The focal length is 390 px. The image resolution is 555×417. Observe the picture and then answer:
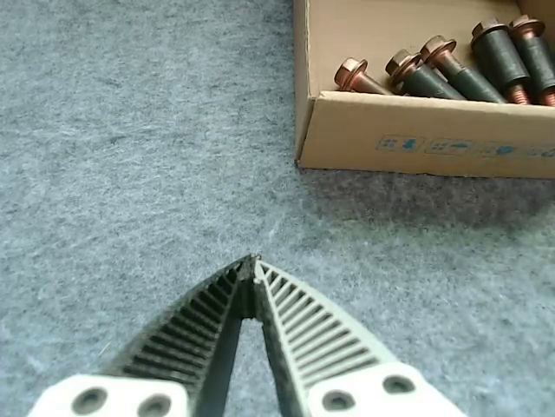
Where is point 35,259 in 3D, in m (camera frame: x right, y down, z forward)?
(-0.103, 0.022, 0.168)

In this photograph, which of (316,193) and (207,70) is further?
(207,70)

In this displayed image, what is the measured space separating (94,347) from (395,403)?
12.7 cm

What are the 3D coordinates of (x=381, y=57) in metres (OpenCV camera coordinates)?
(0.060, -0.087, 0.226)

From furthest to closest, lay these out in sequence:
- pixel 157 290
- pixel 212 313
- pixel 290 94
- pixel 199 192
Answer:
pixel 290 94
pixel 199 192
pixel 157 290
pixel 212 313

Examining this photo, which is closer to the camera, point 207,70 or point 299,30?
point 299,30

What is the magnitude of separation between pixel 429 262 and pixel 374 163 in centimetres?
5.2

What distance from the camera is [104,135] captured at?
19.5cm

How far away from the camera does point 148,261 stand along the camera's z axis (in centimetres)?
17.0

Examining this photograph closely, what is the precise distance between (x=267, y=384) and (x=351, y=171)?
4.13 inches

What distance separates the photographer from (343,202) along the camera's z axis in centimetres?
18.8

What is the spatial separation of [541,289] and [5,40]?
0.303m

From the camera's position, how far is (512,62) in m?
0.210

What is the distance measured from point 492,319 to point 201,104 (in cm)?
17.2

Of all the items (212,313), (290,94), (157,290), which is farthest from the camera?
(290,94)

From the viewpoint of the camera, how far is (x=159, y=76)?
0.697 ft

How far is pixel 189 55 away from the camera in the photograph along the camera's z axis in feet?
0.721

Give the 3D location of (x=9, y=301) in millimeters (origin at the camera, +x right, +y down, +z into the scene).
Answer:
(-110, 38, 160)

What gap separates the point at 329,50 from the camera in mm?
225

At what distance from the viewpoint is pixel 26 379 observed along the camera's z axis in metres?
0.149

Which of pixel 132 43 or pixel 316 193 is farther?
pixel 132 43

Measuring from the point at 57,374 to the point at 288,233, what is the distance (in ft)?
0.353

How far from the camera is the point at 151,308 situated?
6.39 inches
